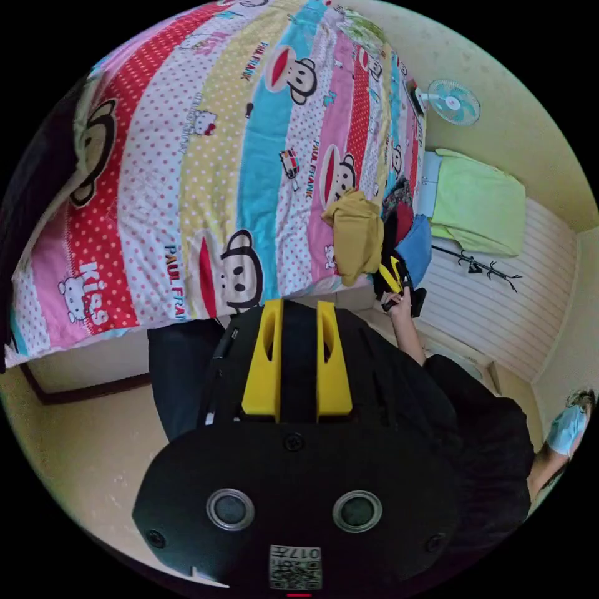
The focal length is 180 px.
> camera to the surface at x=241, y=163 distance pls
244 millimeters
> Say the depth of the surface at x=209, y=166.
213 millimeters
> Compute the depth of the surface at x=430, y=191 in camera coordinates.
1255 millimeters
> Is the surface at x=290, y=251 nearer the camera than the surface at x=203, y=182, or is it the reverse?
The surface at x=203, y=182
